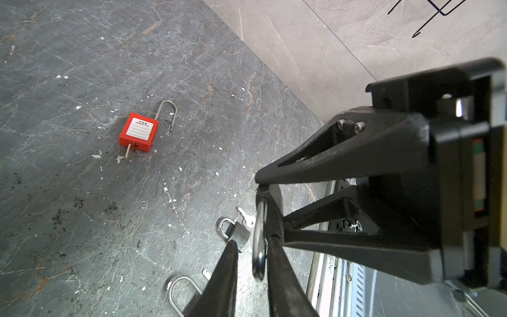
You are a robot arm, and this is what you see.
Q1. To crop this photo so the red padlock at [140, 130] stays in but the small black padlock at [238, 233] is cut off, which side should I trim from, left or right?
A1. Right.

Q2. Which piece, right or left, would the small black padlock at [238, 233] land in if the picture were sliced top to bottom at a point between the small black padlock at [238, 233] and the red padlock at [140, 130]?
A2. Right.

